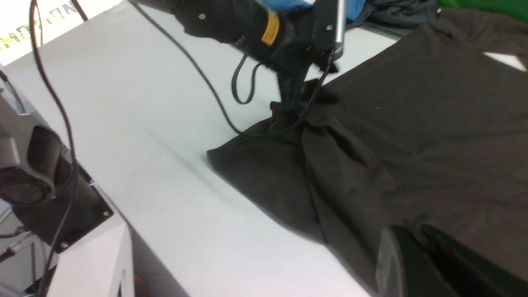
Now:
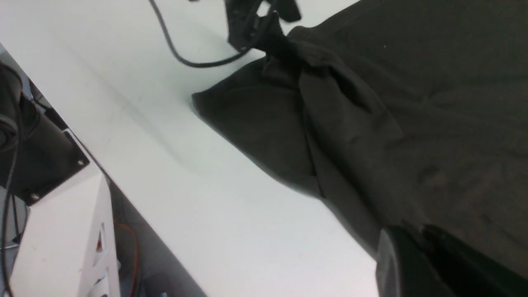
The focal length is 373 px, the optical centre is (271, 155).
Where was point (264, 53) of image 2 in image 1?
[271, 114]
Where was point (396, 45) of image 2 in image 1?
[387, 107]
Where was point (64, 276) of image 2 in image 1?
out of view
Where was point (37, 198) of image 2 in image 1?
[66, 246]
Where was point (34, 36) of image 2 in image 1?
[64, 100]
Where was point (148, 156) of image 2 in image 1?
[167, 207]
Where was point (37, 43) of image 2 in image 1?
[67, 106]
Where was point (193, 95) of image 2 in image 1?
[207, 151]
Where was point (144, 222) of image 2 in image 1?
[162, 268]
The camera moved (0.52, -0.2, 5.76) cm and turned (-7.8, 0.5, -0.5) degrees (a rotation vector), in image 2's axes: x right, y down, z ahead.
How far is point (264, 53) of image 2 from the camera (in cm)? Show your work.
In image 1: (271, 114)
Lens distortion: small
With the camera's turn undone = (271, 114) rotated by (7.8, -0.5, 0.5) degrees = (268, 61)
Parallax in y = 61 - 53 = 8 px, too small to triangulate
Depth by eye ≈ 58.0 cm
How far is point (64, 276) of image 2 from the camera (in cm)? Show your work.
In image 1: out of view, so can't triangulate
Depth by eye ≈ 45.4 cm
